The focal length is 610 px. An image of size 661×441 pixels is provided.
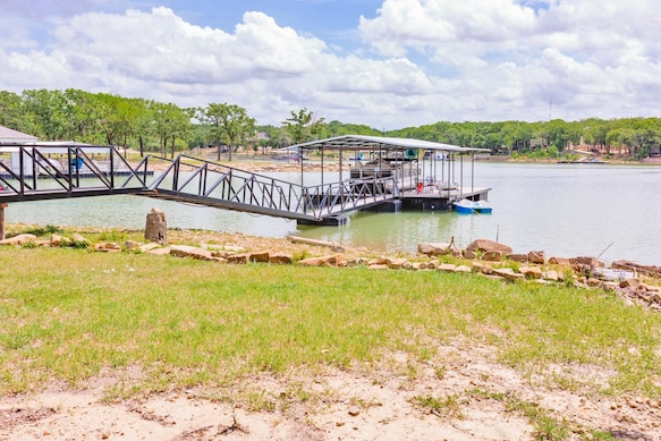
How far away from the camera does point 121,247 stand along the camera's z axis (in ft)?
39.4

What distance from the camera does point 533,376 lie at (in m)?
5.54

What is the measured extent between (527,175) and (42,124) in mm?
56635

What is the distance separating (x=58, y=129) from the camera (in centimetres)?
6877

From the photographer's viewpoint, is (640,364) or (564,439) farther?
(640,364)

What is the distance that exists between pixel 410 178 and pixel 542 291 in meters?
27.0

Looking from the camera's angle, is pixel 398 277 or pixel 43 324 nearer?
pixel 43 324

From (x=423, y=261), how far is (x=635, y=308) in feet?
13.7

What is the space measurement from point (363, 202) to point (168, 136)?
57236 mm

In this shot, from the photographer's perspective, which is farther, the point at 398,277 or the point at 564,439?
the point at 398,277

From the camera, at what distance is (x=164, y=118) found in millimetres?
80276

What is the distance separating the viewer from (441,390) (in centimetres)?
515

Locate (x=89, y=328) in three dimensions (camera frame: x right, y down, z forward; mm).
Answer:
(-2560, 1143, 6455)

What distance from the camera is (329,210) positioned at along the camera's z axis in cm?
2445

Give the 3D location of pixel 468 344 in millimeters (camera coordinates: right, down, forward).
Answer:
(1461, 1305, 6362)

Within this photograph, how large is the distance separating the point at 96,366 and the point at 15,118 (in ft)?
225

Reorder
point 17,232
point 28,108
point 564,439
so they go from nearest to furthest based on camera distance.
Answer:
point 564,439 < point 17,232 < point 28,108

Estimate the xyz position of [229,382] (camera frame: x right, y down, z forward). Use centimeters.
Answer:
(-86, 138, 515)

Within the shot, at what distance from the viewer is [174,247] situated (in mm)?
11475

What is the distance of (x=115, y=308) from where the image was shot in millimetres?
7214

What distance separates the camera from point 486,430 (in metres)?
4.45

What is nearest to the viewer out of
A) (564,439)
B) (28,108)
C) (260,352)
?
(564,439)

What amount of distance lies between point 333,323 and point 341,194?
19120 millimetres
